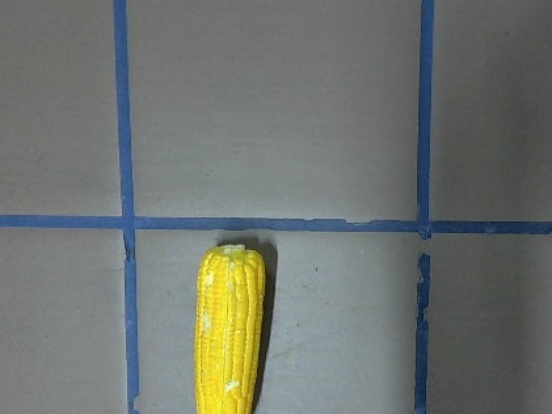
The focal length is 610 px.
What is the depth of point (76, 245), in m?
0.49
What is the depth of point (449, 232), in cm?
48.7
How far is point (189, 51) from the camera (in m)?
0.47
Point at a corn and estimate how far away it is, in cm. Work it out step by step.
Location: (230, 278)
Edges: (195, 354), (258, 357)
Size in pixels = sqrt((258 - 195)^2 + (357 - 354)^2) = 63 px
Real size: about 4.7 cm
Distance from the camera = focal length * real size / size in pixels = 610 * 4.7 / 63 = 45.5 cm
